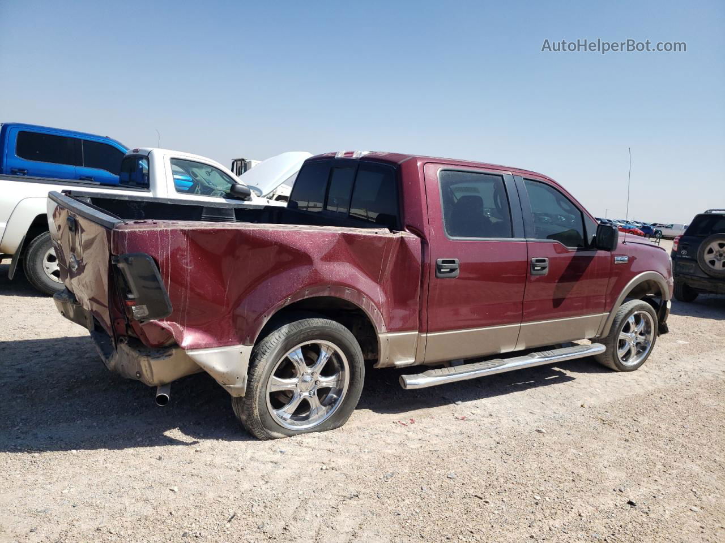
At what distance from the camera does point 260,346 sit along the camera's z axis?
11.2 ft

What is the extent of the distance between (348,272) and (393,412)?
1.29 m

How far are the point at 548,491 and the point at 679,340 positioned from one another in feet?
16.9

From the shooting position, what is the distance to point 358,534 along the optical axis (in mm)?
2705

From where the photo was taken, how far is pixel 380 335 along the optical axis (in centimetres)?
389

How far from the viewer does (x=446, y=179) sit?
4262mm

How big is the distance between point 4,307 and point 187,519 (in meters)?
5.02

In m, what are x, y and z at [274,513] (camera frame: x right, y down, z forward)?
(-0.44, 1.22, 2.83)

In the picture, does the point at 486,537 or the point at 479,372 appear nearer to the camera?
the point at 486,537

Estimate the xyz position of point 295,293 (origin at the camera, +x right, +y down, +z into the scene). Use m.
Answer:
(-0.41, 0.13, 3.44)

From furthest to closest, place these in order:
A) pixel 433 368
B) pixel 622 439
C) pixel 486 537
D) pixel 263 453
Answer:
pixel 433 368
pixel 622 439
pixel 263 453
pixel 486 537

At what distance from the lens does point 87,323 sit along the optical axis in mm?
3754

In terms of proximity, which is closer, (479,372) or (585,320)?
(479,372)

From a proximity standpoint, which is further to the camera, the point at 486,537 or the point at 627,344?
the point at 627,344

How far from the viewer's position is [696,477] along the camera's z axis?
359cm

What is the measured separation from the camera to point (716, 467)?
12.3ft

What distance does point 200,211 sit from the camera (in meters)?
5.16

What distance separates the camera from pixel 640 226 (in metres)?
40.8

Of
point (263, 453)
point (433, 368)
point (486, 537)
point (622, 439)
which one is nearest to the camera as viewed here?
point (486, 537)

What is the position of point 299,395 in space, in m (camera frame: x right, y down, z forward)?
(-0.41, 0.81, 3.65)

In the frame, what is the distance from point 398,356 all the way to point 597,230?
7.71 ft

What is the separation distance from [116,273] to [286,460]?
146cm

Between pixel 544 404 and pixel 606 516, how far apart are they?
5.69 ft
